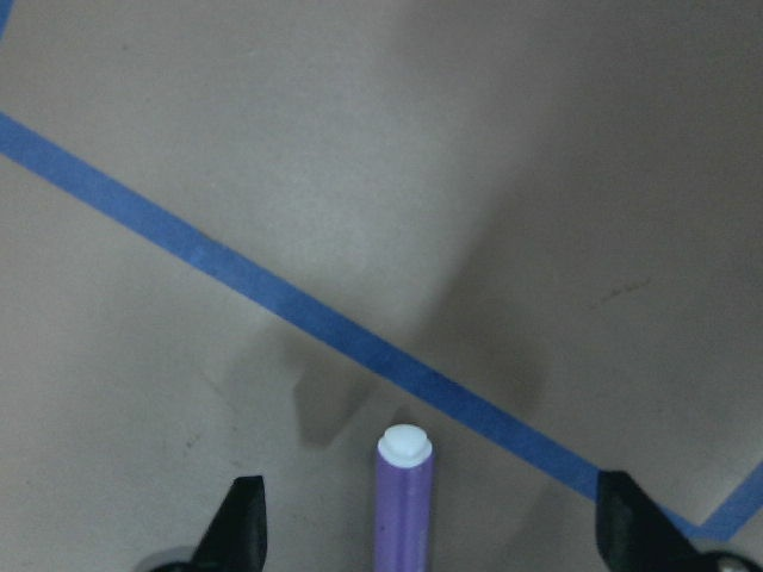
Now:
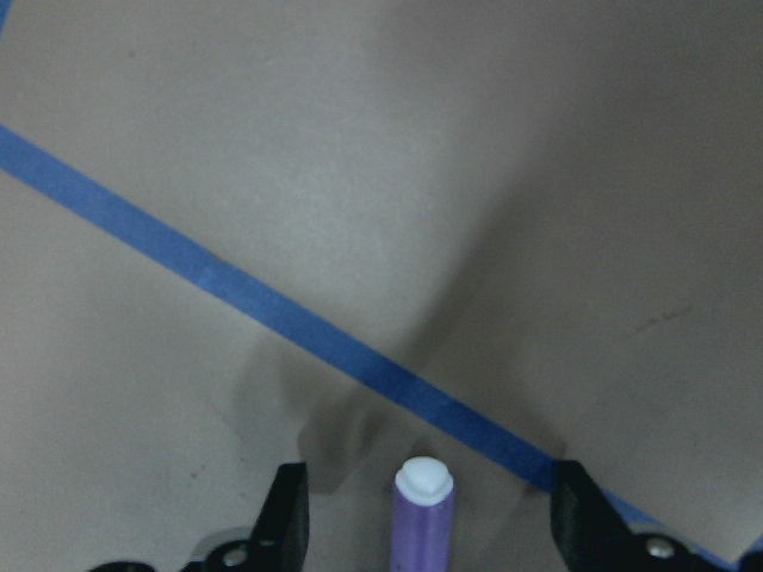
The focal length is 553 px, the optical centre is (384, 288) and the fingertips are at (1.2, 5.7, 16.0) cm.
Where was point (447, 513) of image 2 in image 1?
[427, 474]
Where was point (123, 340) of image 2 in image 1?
[121, 316]
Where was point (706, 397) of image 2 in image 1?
[666, 365]
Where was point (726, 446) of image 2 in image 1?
[688, 412]
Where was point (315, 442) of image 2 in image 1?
[304, 411]
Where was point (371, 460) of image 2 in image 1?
[357, 427]
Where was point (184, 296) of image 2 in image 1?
[177, 273]
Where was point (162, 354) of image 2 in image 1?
[158, 329]
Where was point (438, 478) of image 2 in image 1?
[417, 443]
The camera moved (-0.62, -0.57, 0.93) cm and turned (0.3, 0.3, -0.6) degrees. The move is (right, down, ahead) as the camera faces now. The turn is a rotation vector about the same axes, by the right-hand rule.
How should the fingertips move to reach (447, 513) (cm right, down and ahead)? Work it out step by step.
Match in image 1: (427, 474)
Lens distortion: small
Without the rotation = (427, 474) rotated by (-0.3, -0.3, 0.6) degrees = (422, 478)
Disparity in y = 478 - 513 = -35 px
Pixels from centre = 478 - 288 = 190 px
Depth = (focal length * move down - pixels from centre * move ahead) / disparity = (553 * (-0.57) - 190 * 0.93) / (-35) = (-315.21 - 176.7) / (-35) = -491.91 / (-35) = 14.1 cm
Right of the camera = (x - centre x) * depth / focal length = (447 - 384) * 14.1 / 553 = 1.6 cm
Down from the camera = (y - centre y) * depth / focal length = (513 - 288) * 14.1 / 553 = 5.7 cm
Offset = (right, down, depth) - fingertips = (1.6, 5.7, 14.1) - (1.2, 5.7, 16.0) = (0.4, 0.0, -1.9) cm
Is that point where the fingertips would close? yes
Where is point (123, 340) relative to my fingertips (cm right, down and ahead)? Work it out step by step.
Match in image 1: (121, 316)
Lens distortion: small
Without the rotation = (121, 316) rotated by (-0.3, -0.3, 0.6) degrees = (117, 316)
Disparity in y = 316 - 340 = -24 px
Pixels from centre = 316 - 288 = 28 px
Depth = (focal length * move down - pixels from centre * move ahead) / disparity = (553 * (-0.57) - 28 * 0.93) / (-24) = (-315.21 - 26.04) / (-24) = -341.25 / (-24) = 14.2 cm
Right of the camera = (x - centre x) * depth / focal length = (123 - 384) * 14.2 / 553 = -6.7 cm
Down from the camera = (y - centre y) * depth / focal length = (340 - 288) * 14.2 / 553 = 1.3 cm
Offset = (right, down, depth) - fingertips = (-6.7, 1.3, 14.2) - (1.2, 5.7, 16.0) = (-7.9, -4.4, -1.8) cm
Is that point where the fingertips would close? no
